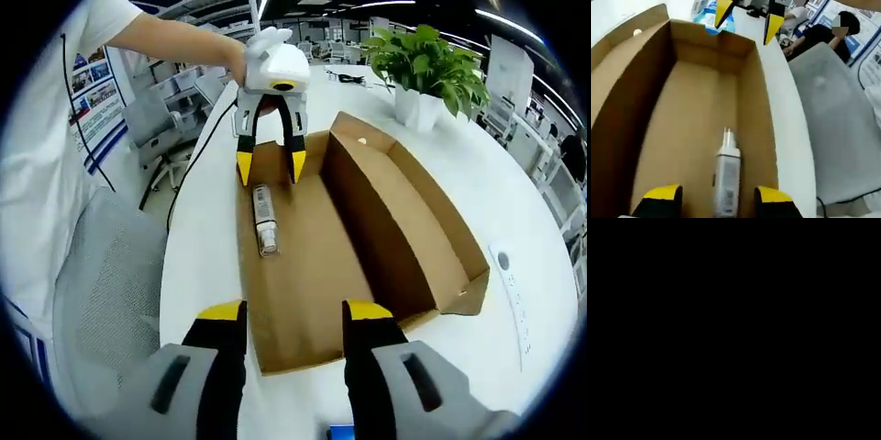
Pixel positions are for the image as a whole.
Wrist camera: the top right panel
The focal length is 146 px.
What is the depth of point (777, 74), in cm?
35.7
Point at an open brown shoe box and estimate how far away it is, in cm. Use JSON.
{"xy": [615, 118], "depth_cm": 11.5}
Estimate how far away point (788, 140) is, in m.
0.250
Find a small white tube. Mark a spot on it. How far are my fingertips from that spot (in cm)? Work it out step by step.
Where the fingertips would meet: pixel (715, 176), depth ≈ 12.4 cm
Small white tube: pixel (727, 175), depth ≈ 15.4 cm
Forward = object depth - fingertip depth = 15.4 - 12.4 = 3.0 cm
Right of the fingertips ≈ 1.3 cm
Down from the fingertips ≈ 1.1 cm
Total distance = sqrt(forward^2 + right^2 + down^2) = sqrt(3.0^2 + 1.3^2 + 1.1^2) = 3.4 cm
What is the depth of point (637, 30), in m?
0.202
